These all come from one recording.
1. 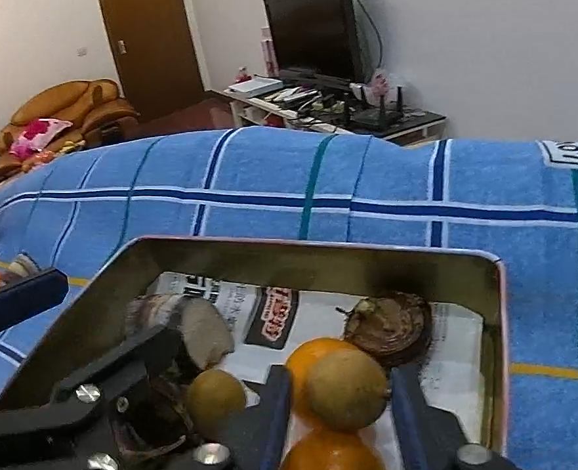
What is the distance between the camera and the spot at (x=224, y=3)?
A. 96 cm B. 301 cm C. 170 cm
B
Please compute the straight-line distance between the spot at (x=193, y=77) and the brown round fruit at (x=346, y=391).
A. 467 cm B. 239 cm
A
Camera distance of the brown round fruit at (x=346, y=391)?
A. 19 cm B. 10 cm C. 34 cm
B
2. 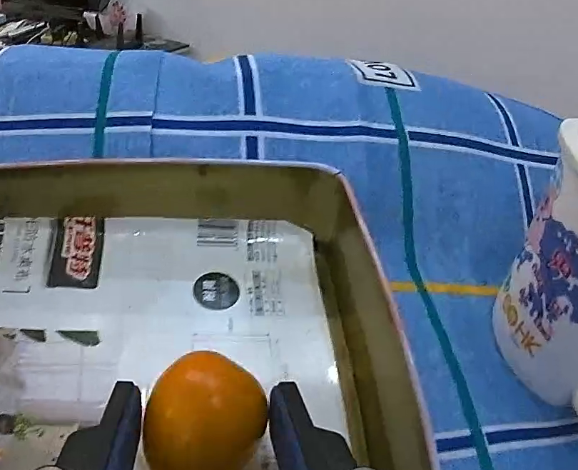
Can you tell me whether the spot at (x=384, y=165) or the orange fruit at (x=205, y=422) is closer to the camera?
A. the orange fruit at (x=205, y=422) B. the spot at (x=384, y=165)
A
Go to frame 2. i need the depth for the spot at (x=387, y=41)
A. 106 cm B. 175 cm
A
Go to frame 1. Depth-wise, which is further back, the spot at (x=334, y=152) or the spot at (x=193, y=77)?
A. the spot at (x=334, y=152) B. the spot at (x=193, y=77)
B
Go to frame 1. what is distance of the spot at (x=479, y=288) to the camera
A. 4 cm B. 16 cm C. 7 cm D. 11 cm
B
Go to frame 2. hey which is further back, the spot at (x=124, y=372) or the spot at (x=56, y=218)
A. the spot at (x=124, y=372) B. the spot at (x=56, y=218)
B
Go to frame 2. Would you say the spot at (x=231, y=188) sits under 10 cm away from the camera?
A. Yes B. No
B
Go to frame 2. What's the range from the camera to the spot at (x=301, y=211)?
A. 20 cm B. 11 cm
A
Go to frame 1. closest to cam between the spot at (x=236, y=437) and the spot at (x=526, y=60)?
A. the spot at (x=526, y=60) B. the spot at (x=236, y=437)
B
